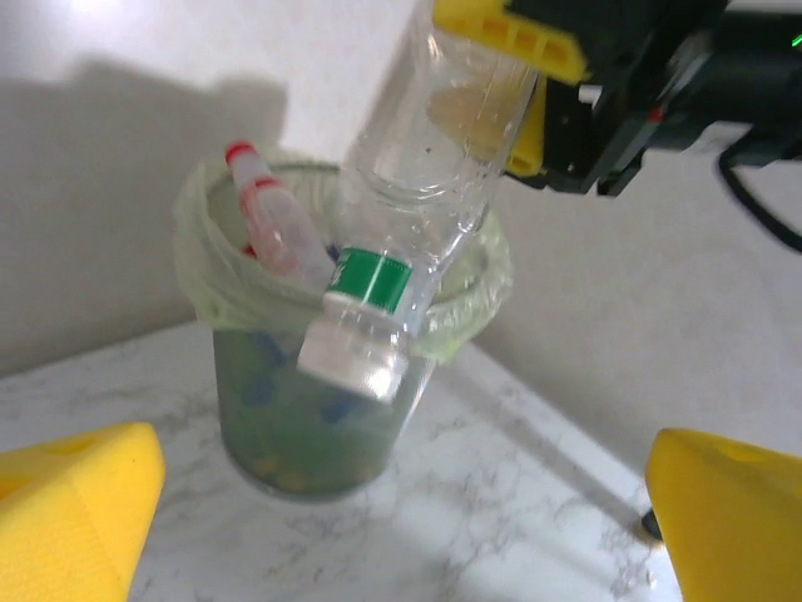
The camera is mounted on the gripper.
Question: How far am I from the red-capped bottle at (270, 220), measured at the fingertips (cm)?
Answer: 33.5

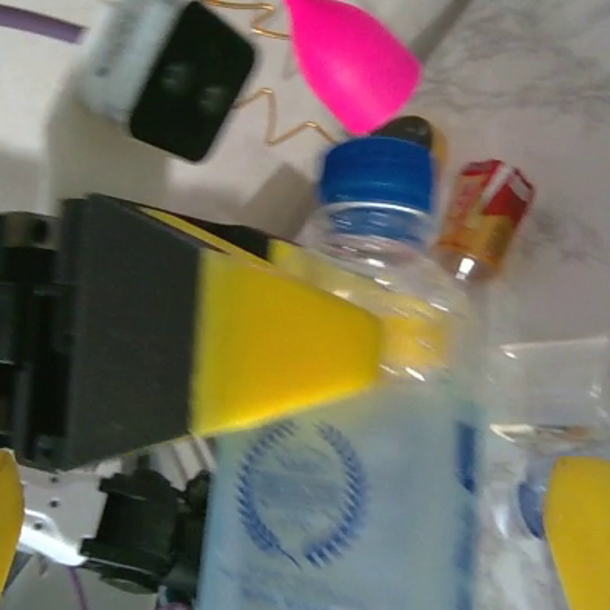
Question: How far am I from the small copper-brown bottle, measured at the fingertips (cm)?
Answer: 43.8

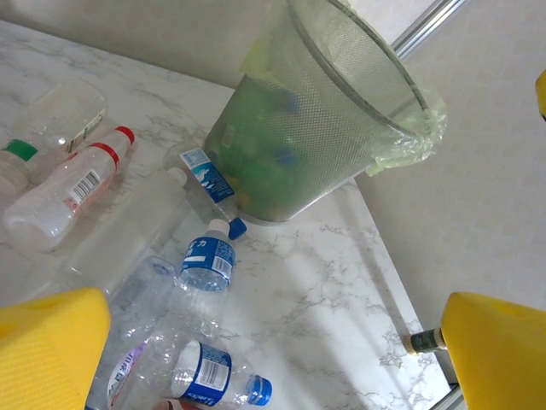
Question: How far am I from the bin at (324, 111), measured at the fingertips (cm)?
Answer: 31.4

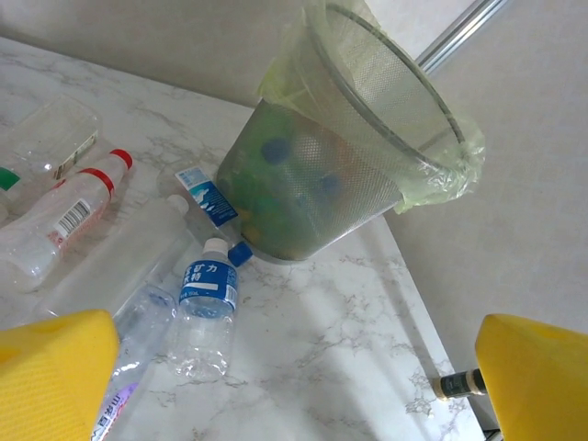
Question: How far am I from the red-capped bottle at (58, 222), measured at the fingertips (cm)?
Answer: 33.2

